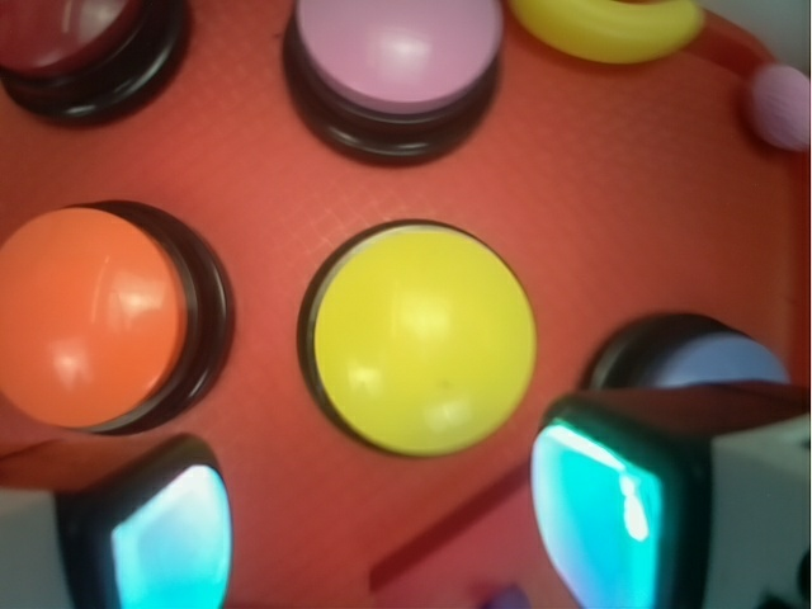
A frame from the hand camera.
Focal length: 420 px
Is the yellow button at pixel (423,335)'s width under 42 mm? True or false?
false

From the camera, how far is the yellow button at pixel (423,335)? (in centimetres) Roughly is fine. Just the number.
13

